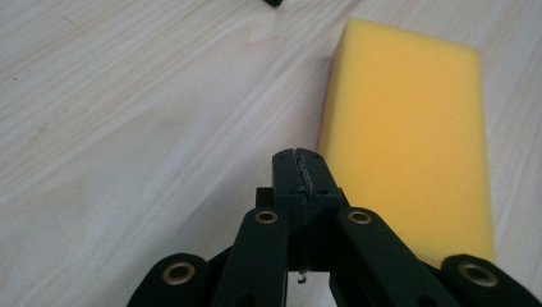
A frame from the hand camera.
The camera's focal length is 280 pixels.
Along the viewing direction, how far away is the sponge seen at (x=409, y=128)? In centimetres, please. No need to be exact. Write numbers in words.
twelve centimetres

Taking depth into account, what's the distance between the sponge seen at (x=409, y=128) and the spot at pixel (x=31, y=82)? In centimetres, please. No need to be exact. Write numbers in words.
eighteen centimetres

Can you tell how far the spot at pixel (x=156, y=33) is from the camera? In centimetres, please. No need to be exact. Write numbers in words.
sixteen centimetres

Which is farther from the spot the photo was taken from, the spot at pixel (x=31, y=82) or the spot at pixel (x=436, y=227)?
the spot at pixel (x=31, y=82)

